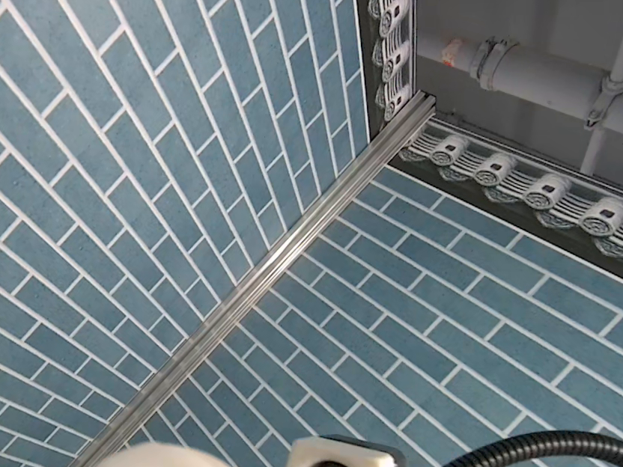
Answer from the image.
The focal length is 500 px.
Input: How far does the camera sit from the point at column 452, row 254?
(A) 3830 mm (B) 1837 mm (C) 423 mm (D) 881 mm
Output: D
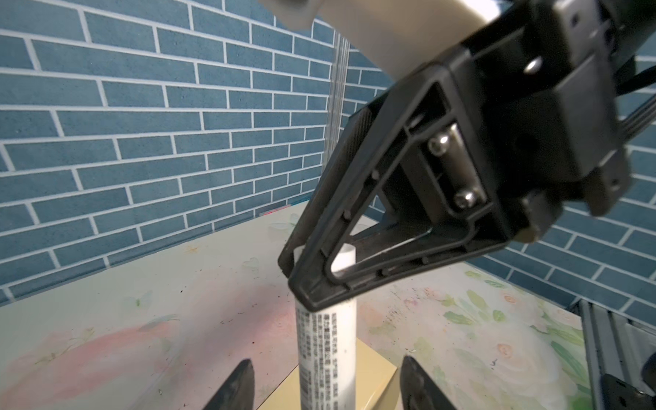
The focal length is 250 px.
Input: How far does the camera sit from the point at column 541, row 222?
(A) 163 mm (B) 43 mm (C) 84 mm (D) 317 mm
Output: C
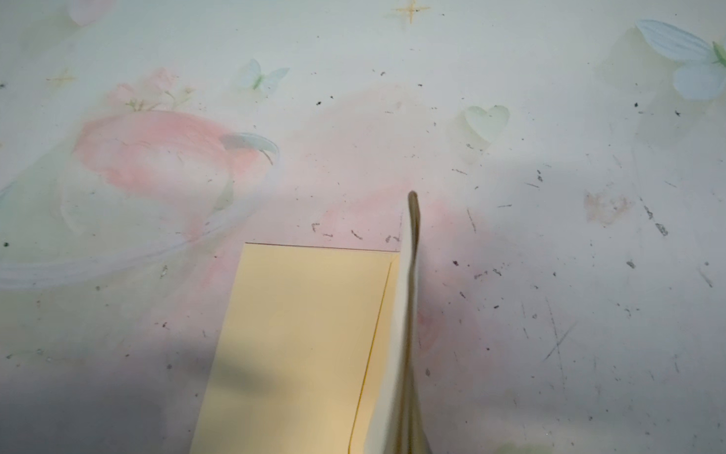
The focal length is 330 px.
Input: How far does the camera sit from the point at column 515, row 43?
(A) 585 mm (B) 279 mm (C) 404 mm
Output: B
